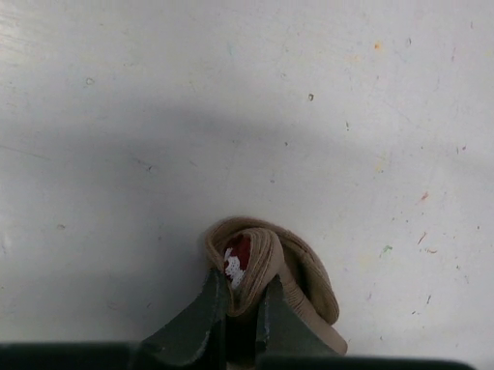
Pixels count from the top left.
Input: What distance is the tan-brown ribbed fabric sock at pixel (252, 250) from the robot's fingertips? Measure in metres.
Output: 0.015 m
